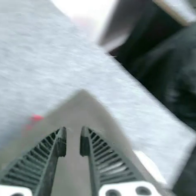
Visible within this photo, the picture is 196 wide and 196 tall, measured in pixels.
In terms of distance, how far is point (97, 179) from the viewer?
0.083 metres

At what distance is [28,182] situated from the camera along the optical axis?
0.079 metres

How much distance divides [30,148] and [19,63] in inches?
11.54

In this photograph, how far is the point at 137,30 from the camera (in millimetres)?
802

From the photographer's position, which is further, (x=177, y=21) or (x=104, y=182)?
(x=177, y=21)

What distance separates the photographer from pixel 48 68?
1.222ft

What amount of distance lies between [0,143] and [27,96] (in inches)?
3.57

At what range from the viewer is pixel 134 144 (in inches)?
14.02

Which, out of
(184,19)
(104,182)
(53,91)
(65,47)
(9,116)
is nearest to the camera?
(104,182)

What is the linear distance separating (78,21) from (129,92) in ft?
1.402

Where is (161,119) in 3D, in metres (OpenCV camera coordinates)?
(0.136, 0.046, 0.415)

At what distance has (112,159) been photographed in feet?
0.314

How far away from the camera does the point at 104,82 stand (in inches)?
16.16

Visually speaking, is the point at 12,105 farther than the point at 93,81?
No

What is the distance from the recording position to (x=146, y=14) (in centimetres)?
73.9

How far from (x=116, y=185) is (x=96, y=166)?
0.054 feet

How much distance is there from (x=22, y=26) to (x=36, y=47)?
66 mm

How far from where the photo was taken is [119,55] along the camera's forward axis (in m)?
0.909

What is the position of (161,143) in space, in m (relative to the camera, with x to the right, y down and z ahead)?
(0.124, 0.090, 0.380)

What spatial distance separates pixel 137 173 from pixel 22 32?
0.394 metres

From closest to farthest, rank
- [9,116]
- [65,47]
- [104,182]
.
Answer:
[104,182] → [9,116] → [65,47]

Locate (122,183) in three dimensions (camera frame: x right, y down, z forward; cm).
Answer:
(1.0, 3.7, 8.1)

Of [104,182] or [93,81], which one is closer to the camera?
[104,182]
